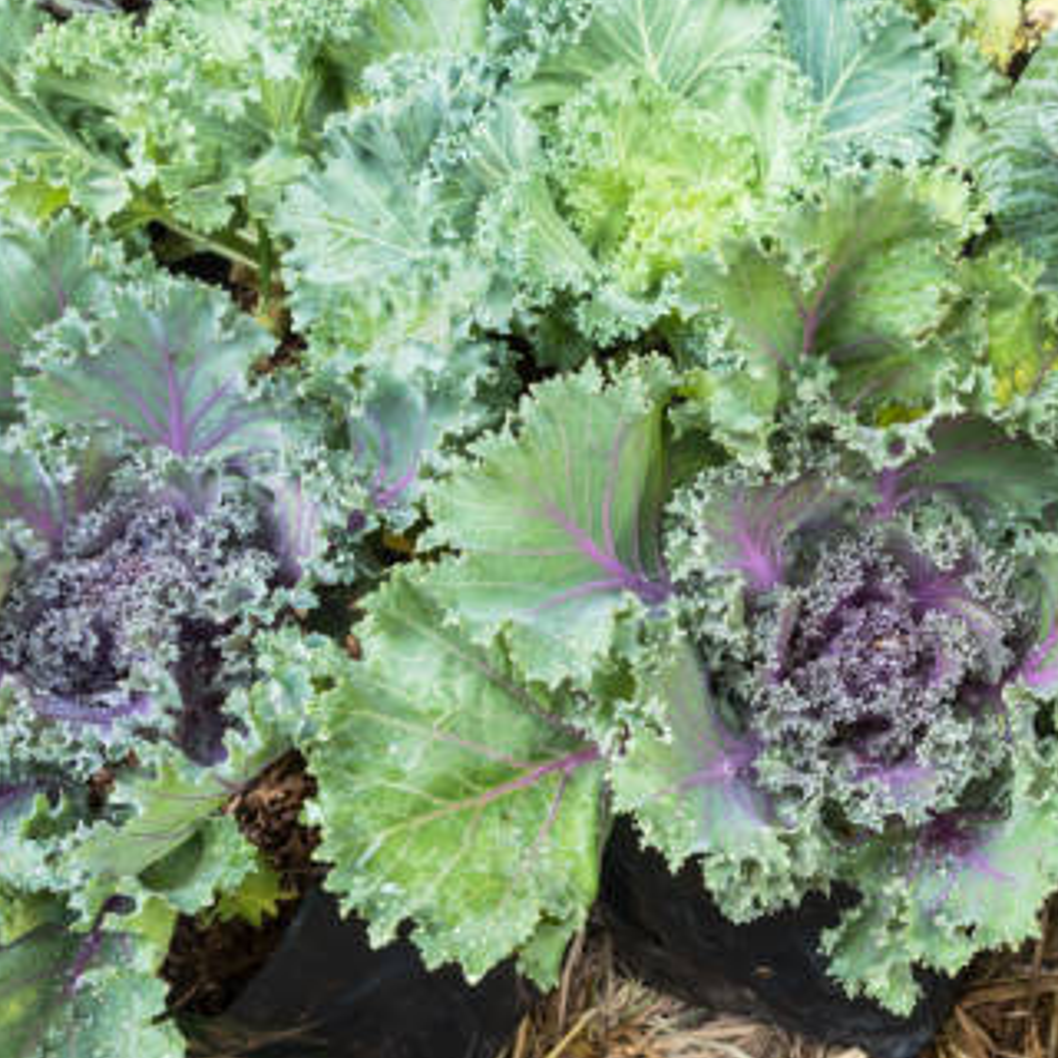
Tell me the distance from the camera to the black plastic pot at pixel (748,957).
roughly 83.7 centimeters

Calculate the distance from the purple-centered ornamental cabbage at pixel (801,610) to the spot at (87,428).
roughly 25.0 centimeters

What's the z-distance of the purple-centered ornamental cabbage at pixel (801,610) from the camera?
roughly 71.3 centimeters

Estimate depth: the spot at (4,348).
roughly 72.3 centimeters

